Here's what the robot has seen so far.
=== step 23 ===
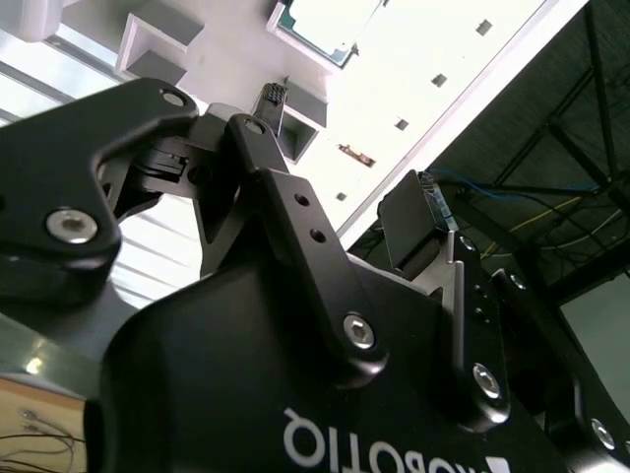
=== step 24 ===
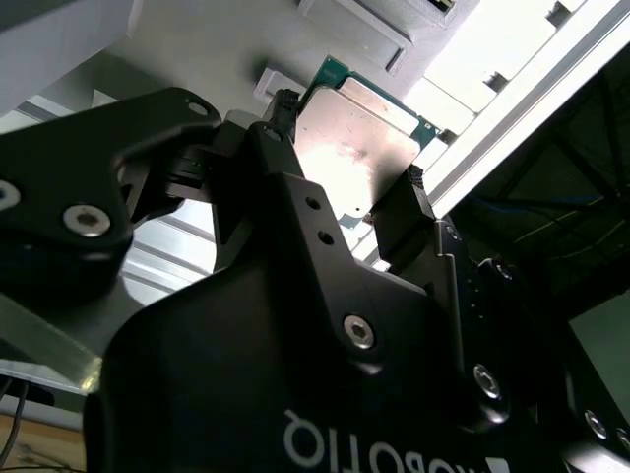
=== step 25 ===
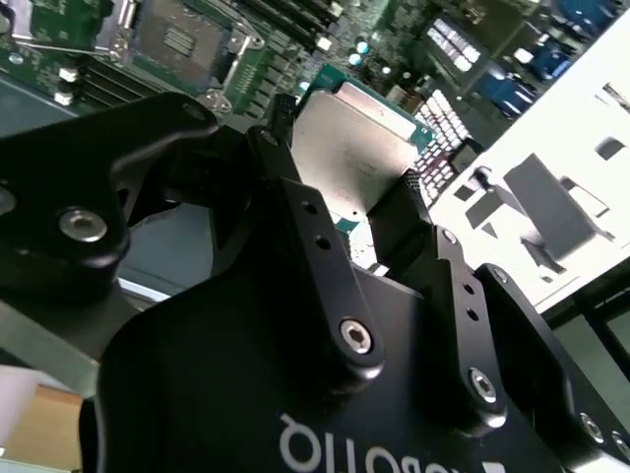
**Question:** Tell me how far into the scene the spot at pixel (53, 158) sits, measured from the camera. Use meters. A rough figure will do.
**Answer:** I'd estimate 0.07 metres.

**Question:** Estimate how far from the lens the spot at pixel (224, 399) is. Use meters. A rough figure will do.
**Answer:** Its depth is about 0.06 metres.

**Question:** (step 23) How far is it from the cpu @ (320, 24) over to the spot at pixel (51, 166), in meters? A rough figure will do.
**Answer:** About 0.20 metres.

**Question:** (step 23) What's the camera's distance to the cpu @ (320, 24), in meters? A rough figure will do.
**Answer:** That's 0.23 metres.

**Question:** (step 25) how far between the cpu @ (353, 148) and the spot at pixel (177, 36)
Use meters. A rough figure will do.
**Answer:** The distance is about 0.20 metres.

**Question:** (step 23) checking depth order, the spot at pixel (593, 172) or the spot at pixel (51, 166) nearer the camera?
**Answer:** I'd say the spot at pixel (51, 166).

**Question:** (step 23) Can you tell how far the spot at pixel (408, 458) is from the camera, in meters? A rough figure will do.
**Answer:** Maybe 0.06 metres.

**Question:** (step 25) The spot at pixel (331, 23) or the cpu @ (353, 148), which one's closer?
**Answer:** Closer: the cpu @ (353, 148)

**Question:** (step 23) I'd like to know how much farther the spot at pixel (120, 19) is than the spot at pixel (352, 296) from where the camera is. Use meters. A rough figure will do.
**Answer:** 0.17 metres behind.

